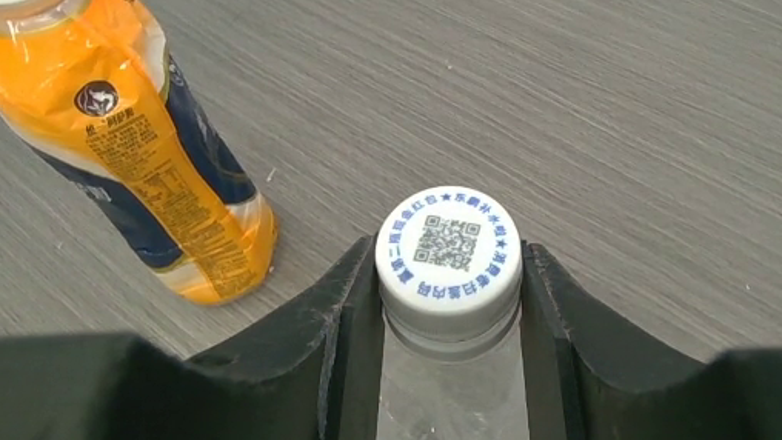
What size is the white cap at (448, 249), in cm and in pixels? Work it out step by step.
Real size ≈ 3.5 cm
Edges: (448, 186), (448, 359)
Size in the image = 359 − 186 = 173 px
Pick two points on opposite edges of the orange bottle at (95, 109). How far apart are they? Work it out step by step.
Real size ≈ 6.0 cm
Edges: (45, 160), (165, 41)
Size in the image = √((165 − 45)² + (160 − 41)²) = 169 px
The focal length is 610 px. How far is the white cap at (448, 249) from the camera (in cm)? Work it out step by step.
Distance = focal length × real size ÷ size in the image = 610 × 3.5 ÷ 173 = 12.3 cm
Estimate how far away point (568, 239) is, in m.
0.354
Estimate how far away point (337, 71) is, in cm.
43.0
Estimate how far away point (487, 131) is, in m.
0.398
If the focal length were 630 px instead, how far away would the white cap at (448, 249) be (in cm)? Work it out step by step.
Distance = focal length × real size ÷ size in the image = 630 × 3.5 ÷ 173 = 12.7 cm
